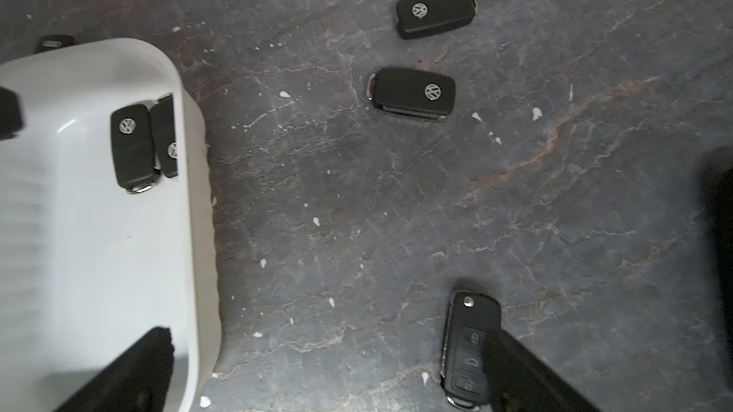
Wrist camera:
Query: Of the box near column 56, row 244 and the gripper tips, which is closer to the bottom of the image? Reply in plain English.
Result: The gripper tips are nearer the bottom of the image than the box near column 56, row 244.
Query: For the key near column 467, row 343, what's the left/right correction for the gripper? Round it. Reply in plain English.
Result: Close to 9 cm to the right.
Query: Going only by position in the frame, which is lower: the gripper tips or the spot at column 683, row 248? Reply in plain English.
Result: The gripper tips are lower in the frame.
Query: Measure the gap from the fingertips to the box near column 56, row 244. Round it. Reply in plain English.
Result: That's about 28 cm.
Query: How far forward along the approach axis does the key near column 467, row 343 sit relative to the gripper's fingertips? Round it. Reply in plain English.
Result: Looks like 8 cm.
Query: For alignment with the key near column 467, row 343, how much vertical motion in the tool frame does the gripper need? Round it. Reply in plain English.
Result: Offset is 11 cm down.
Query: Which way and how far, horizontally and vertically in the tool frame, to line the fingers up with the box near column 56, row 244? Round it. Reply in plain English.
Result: Shift 22 cm to the left and 8 cm down.
